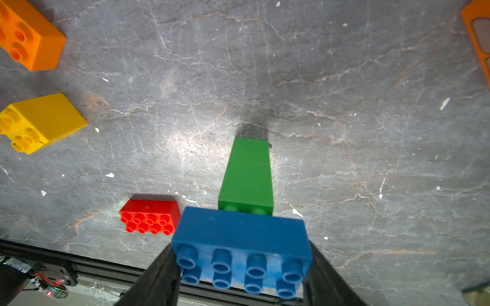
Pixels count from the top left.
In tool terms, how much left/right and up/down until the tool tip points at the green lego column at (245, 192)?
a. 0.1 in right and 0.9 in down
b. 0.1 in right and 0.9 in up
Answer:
b
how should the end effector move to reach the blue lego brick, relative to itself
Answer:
0.2 in right, 0.7 in up and 0.5 in back
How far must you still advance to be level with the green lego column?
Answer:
0.7 in
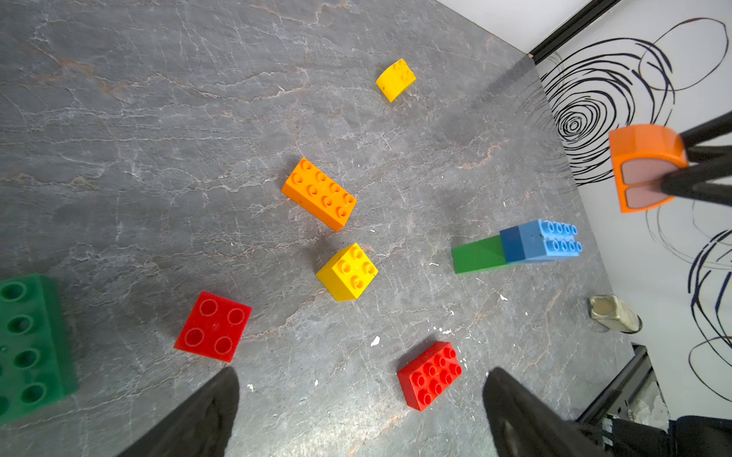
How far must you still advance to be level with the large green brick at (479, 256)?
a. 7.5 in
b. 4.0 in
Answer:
a
